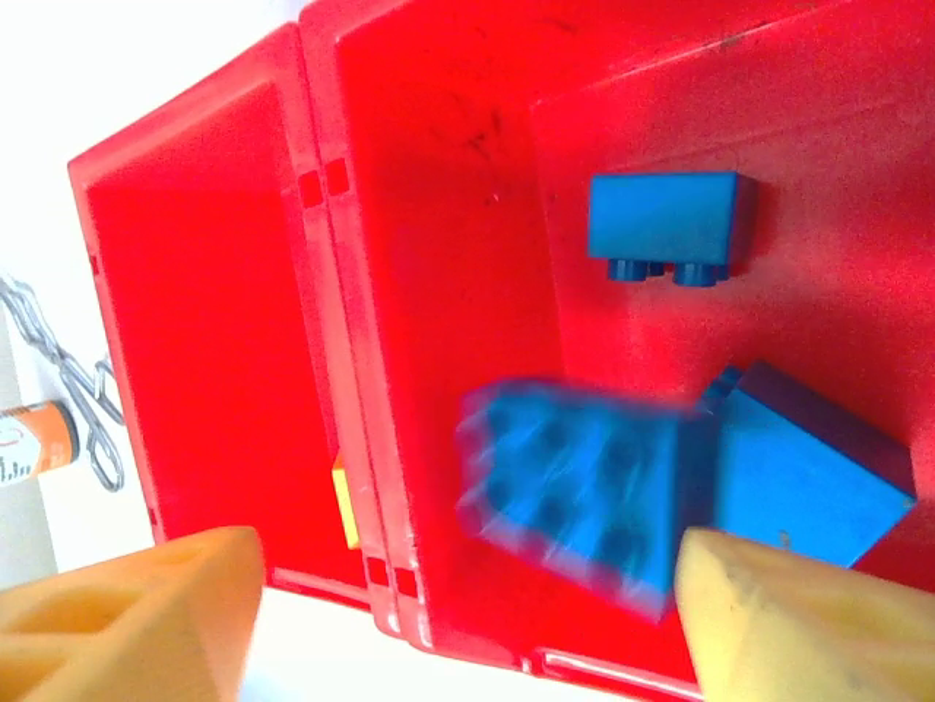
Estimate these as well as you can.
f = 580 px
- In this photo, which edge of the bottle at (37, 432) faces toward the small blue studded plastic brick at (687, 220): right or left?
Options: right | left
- right
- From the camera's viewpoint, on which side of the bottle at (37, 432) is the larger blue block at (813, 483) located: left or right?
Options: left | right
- right
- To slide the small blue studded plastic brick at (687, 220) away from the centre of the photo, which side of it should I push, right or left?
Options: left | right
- left
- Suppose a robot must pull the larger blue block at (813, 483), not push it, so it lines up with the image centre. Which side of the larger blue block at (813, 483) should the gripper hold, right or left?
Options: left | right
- left
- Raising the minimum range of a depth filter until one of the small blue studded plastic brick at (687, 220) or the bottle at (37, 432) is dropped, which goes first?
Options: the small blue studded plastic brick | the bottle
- the small blue studded plastic brick
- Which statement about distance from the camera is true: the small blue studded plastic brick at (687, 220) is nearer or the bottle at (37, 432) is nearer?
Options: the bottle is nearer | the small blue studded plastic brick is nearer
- the small blue studded plastic brick is nearer
